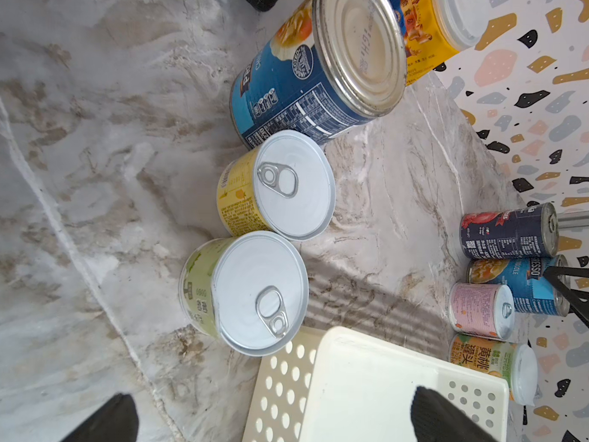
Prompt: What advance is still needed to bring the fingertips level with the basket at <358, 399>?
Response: 14.9 centimeters along the approach axis.

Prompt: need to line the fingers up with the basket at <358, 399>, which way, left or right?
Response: Should be right.

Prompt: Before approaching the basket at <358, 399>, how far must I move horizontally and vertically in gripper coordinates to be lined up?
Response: Move 9.2 centimeters right and 19.9 centimeters down.

